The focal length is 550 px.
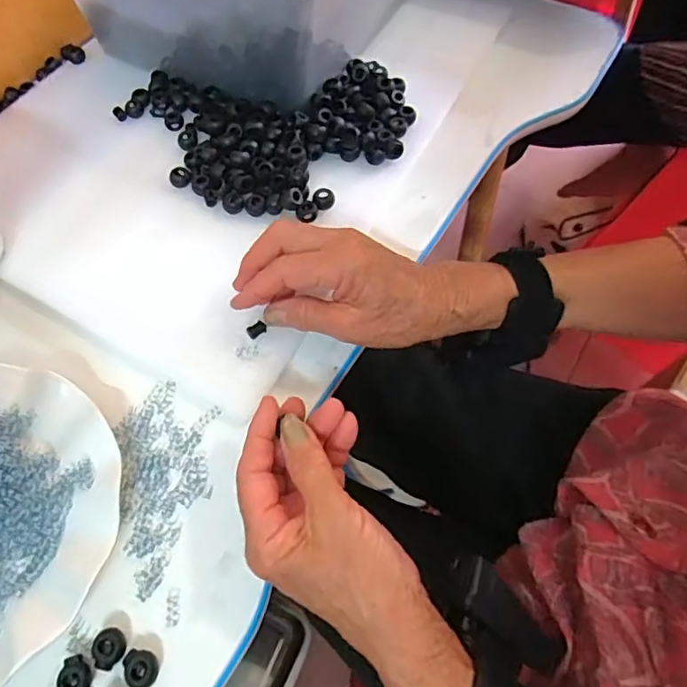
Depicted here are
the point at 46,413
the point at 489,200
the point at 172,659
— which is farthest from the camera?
the point at 489,200

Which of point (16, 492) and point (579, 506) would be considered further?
point (579, 506)

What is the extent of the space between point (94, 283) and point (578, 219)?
1.190 metres

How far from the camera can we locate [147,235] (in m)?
0.436

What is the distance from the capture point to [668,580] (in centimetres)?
35.4

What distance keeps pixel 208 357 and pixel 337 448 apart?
0.374 ft

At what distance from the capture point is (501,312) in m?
0.363

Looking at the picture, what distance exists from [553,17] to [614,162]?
2.023ft

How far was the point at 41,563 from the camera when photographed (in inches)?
12.27

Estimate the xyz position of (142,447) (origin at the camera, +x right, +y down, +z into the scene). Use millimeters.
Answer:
(-134, 68, 353)

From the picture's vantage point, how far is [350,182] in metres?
0.460

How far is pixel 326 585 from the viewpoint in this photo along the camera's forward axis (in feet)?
0.914

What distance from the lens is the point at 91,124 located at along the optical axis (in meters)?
0.483

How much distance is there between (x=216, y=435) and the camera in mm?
363

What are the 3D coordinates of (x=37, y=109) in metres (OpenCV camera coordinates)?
(-0.299, -0.229, 0.483)

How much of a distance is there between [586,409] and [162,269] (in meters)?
0.385

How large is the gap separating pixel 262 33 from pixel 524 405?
386 millimetres

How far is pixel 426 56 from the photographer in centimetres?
60.2

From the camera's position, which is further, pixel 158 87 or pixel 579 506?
pixel 158 87

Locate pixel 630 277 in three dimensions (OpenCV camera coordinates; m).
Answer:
(0.174, -0.043, 0.367)

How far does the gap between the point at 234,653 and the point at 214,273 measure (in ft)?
0.822

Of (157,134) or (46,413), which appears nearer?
(46,413)

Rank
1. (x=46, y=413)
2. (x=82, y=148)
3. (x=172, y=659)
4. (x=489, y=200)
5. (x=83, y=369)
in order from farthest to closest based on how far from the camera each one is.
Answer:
(x=489, y=200)
(x=82, y=148)
(x=83, y=369)
(x=46, y=413)
(x=172, y=659)
